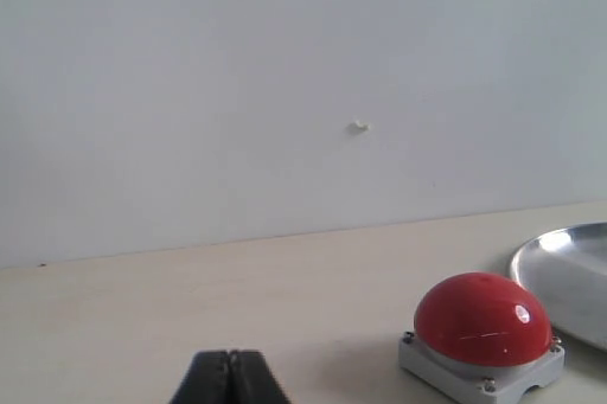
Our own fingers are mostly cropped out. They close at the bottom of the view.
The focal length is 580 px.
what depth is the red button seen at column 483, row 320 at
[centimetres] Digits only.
40.0
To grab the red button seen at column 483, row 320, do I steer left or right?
right
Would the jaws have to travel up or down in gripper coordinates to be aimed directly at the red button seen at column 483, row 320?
down
